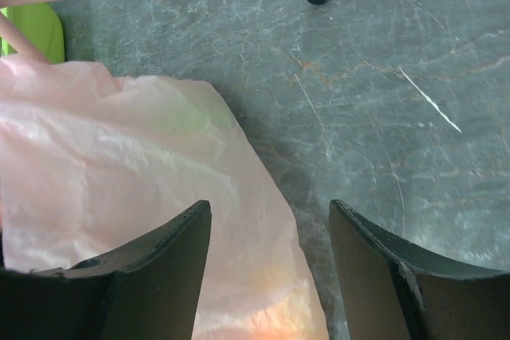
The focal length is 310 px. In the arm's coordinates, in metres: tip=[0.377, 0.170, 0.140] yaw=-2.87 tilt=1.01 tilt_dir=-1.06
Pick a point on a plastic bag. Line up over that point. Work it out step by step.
Plastic bag: at (103, 150)
Going straight down, the gripper lands at: (322, 201)
Error right in the image ≈ -0.109 m
Error up in the image ≈ 0.033 m
Image right, in the arm's axes = (cos(yaw), sin(yaw)) = (cos(-2.87), sin(-2.87)) = (-0.963, -0.268)
Image up, in the arm's axes = (-sin(yaw), cos(yaw)) = (0.268, -0.963)
Move = error right × image right + error up × image up = -0.109 × (-0.963, -0.268) + 0.033 × (0.268, -0.963) = (0.114, -0.003) m
Target = tip + move = (0.377, 0.170) + (0.114, -0.003) = (0.491, 0.167) m
Distance to move = √(0.114² + (-0.003)²) = 0.114 m
Lined up before moving (within 0.02 m)? 0.114 ≥ 0.02, so no
